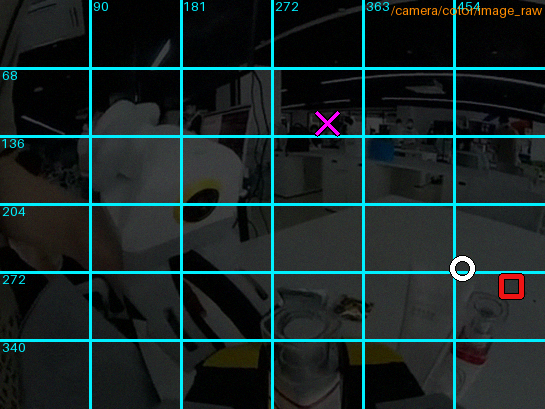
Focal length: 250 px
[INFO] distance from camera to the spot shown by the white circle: 18.1 inches
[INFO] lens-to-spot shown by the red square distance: 13.7 inches
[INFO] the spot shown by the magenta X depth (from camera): 202.8 inches
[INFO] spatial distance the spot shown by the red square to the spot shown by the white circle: 5.4 inches
